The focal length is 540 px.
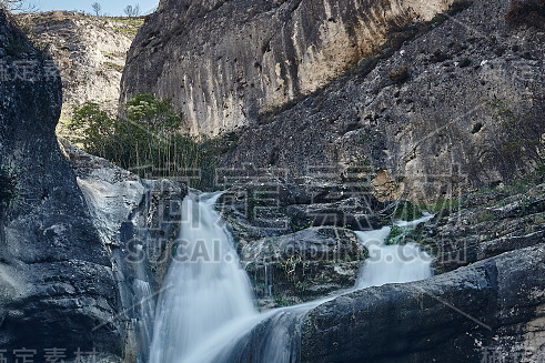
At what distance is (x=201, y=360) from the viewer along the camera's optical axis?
8.29 m

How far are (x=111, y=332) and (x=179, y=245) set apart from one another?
338 cm

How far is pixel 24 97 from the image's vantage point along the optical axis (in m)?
7.57

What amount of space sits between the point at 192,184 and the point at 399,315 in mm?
8356

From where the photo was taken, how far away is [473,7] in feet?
59.1

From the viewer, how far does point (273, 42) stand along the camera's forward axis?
2321 cm

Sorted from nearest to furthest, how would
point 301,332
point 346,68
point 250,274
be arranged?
point 301,332 → point 250,274 → point 346,68

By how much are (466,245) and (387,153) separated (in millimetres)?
7987

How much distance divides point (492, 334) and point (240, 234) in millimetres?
5845

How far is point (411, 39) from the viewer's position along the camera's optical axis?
1939 cm

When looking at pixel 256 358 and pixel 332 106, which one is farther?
pixel 332 106

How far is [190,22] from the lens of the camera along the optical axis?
27.7 m

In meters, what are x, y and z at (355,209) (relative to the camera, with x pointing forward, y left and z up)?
(12.89, -2.02, -0.68)

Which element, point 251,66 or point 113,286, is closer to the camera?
point 113,286

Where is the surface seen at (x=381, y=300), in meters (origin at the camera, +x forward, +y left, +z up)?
(7.52, -1.56, -1.70)

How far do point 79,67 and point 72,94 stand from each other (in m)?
2.15

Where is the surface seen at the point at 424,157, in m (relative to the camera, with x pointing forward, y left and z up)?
(16.62, -4.74, 0.75)

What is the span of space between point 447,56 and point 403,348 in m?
12.7

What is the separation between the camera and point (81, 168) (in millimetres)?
10266

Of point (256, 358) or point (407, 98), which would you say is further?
point (407, 98)

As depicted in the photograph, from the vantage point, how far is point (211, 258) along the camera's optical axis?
35.9ft

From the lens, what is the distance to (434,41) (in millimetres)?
18366

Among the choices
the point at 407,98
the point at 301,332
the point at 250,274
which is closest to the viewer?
the point at 301,332
